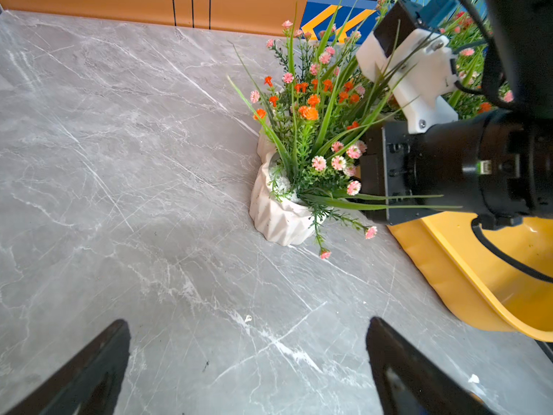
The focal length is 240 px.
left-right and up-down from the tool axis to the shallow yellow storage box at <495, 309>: Right 22.6 centimeters, down 10.3 centimeters
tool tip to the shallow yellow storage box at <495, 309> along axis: 9.2 centimeters
